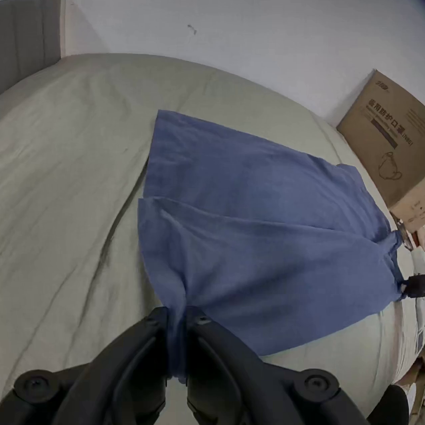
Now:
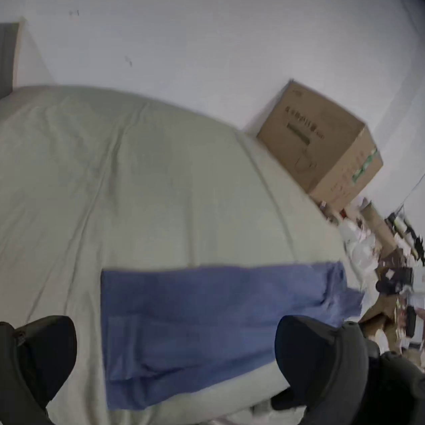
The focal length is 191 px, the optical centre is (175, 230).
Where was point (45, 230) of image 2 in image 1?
[52, 234]
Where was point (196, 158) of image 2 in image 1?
[277, 144]
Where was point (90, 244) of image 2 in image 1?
[111, 266]
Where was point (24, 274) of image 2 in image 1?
[18, 296]
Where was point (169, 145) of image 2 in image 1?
[244, 122]
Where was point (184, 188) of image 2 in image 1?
[264, 184]
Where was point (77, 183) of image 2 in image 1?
[111, 164]
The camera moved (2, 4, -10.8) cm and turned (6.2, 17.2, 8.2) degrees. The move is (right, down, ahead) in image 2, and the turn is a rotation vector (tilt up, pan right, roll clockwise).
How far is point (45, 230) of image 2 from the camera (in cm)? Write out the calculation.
Match in image 1: (52, 234)
Lens distortion: too large to triangulate
Estimated depth ~ 22.7 cm
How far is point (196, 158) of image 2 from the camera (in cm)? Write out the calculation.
Match in image 1: (277, 144)
Lens distortion: too large to triangulate
Estimated depth ~ 51.4 cm
